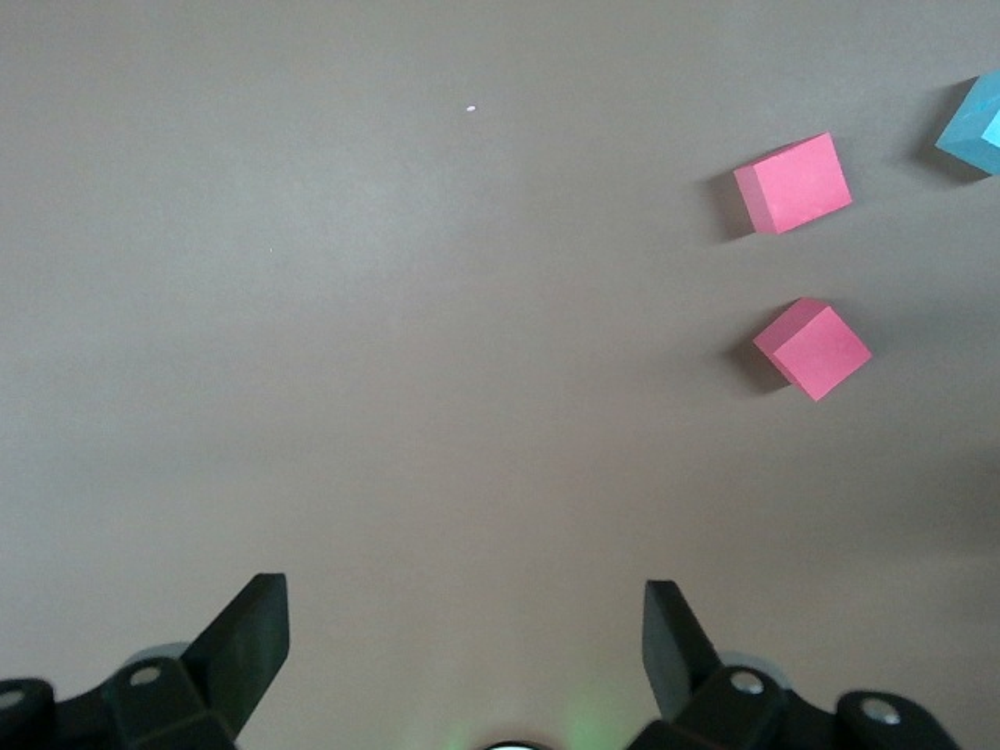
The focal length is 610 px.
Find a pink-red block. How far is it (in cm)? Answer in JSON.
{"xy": [810, 344], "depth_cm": 50.9}
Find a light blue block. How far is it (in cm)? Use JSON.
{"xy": [971, 136], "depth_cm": 47.3}
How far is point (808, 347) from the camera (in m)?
0.510
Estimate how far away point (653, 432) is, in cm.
60.1
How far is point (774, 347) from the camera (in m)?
0.523
